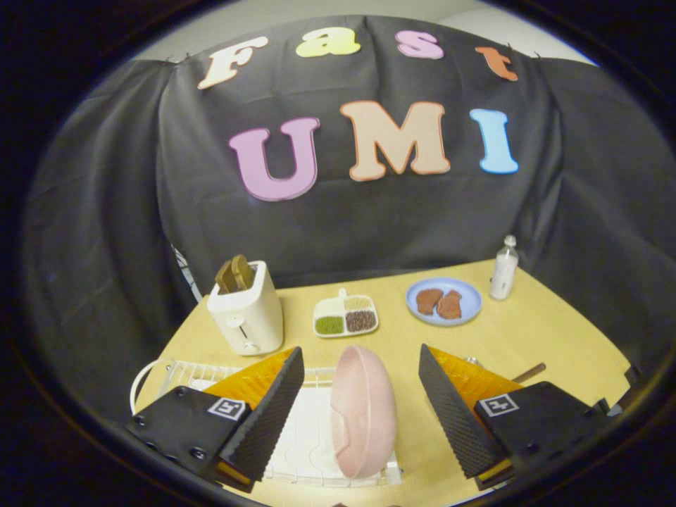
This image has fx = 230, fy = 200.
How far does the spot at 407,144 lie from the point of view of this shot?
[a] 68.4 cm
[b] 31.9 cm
a
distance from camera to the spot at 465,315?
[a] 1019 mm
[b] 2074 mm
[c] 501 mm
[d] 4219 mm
c
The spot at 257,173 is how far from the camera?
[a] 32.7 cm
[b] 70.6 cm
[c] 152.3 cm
b
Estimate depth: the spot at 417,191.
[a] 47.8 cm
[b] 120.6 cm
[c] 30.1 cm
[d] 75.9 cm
d
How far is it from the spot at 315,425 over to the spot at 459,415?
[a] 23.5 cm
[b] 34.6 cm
b
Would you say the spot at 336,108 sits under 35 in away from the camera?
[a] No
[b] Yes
b
